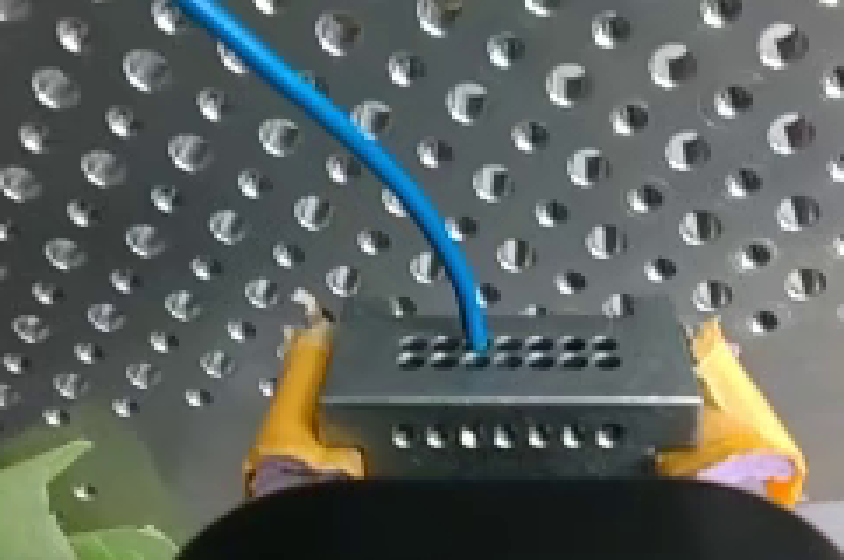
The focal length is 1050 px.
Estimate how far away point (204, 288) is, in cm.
24.5
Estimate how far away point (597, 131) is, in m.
0.212
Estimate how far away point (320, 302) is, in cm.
24.6
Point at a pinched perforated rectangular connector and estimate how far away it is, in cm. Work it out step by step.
Pixel: (555, 407)
Endpoints: (323, 390), (698, 390)
Size in the image = 698 - 323 = 375 px
Physical size ~ 4.4 cm
Depth = focal length * physical size / size in the image = 1050 * 4.4 / 375 = 12.3 cm
